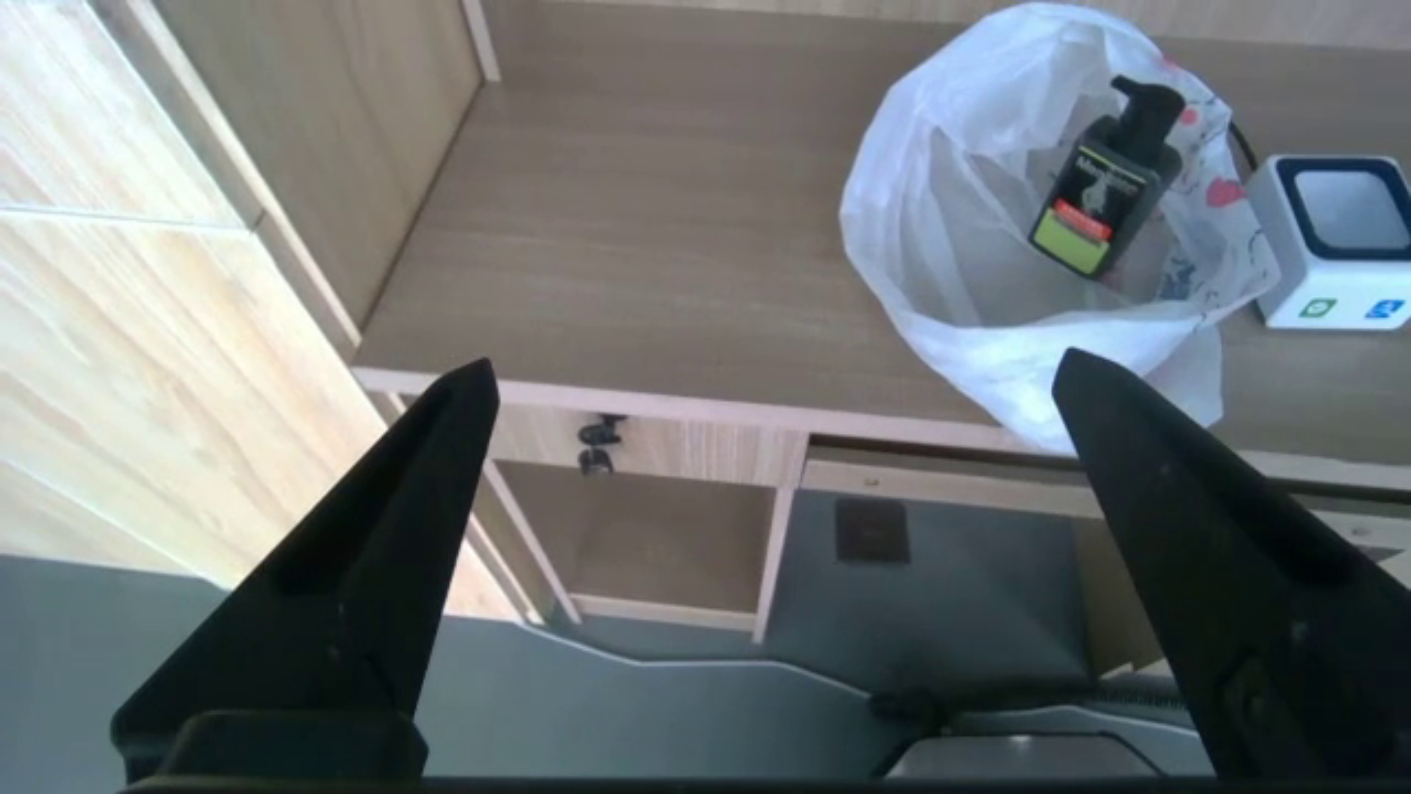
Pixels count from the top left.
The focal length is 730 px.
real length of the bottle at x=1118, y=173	12.6 cm.
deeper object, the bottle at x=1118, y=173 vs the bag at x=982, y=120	The bag.
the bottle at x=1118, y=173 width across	6.1 cm.
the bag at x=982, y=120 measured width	27.8 cm.
